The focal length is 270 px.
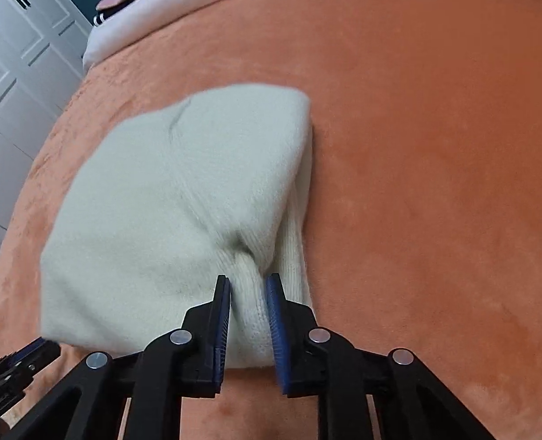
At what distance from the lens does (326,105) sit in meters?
0.272

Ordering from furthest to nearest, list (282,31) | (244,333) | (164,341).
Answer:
(282,31), (244,333), (164,341)

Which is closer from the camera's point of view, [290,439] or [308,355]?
[308,355]

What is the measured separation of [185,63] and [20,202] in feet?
1.776

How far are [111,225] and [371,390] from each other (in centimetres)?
20.0

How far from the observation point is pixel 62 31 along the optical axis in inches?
43.57

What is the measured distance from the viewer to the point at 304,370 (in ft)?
0.245

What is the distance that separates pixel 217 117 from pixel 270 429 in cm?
24.6

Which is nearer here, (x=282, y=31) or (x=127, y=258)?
(x=127, y=258)

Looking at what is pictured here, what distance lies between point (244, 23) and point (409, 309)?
568 mm

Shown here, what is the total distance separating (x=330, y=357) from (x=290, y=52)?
0.390 metres

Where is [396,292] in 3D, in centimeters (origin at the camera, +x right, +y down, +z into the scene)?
(8.8, 5.0, 17.3)

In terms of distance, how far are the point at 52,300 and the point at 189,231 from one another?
0.150m

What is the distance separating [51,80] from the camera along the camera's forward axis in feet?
3.551

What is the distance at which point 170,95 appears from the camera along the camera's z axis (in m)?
0.398

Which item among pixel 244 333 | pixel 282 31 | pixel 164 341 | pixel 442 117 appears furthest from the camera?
pixel 282 31

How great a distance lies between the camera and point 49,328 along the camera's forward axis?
17.1 centimetres

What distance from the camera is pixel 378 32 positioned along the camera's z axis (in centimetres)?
31.3

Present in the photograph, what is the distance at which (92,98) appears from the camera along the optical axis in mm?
576

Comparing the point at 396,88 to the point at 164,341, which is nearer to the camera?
the point at 164,341

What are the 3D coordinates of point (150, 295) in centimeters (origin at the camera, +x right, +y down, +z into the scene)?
(-7.5, 4.8, 15.8)

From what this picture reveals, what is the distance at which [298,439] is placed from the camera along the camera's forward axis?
13.8 cm

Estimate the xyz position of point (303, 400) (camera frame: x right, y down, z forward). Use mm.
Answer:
(24, 119, 153)
